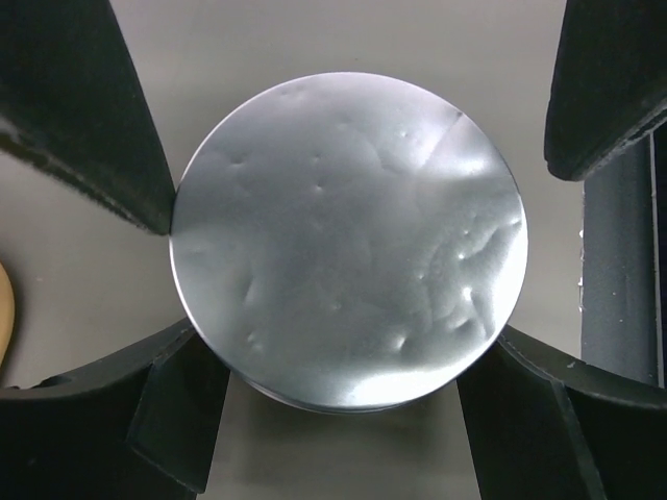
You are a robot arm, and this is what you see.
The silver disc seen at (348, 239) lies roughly 6.2 cm from the fingertips.
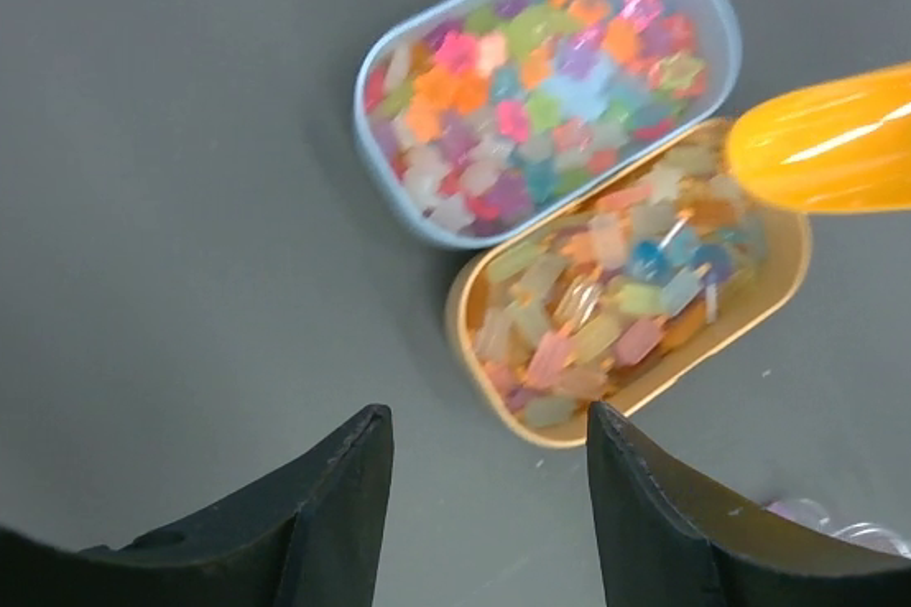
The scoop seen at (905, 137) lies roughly 21.8 cm from the fingertips.
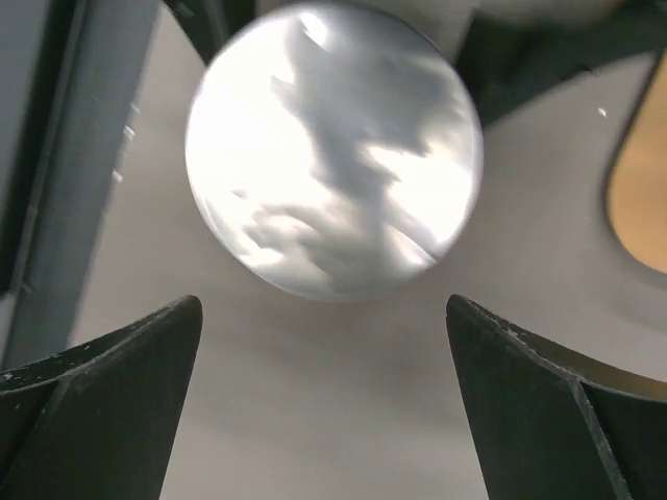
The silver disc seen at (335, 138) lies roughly 6.3 cm from the fingertips.
